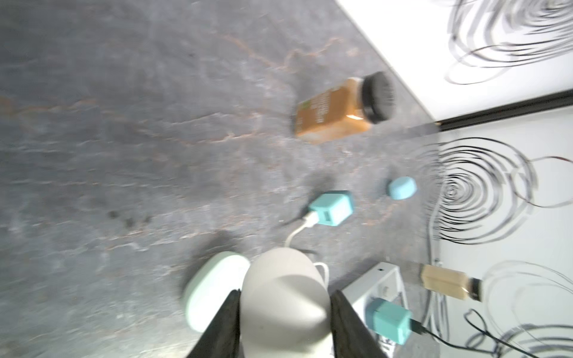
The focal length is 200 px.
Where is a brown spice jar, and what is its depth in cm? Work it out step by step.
Pixel: (339, 113)
Edge pixels: (295, 121), (393, 94)
Span in the image = √((393 − 295)² + (121 − 94)²) = 102 px
True span ≈ 10.4 cm
Distance from the camera = focal length × true span / span in the image = 200 × 10.4 / 102 = 20.4 cm
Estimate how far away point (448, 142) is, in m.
0.684
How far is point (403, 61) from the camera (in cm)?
47.3
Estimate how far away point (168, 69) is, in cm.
16.7
